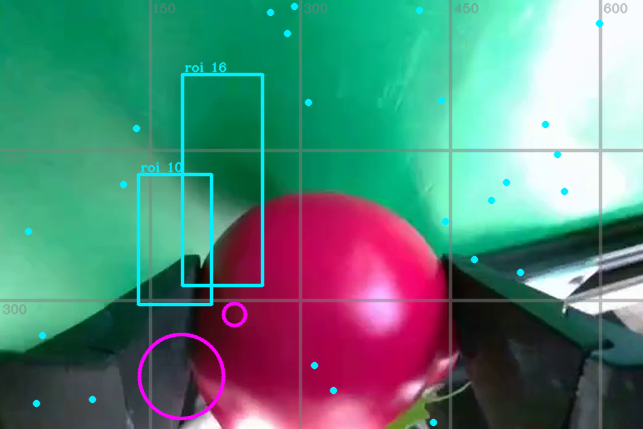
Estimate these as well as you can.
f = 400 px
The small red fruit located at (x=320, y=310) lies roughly 1 inch from the fingertips.
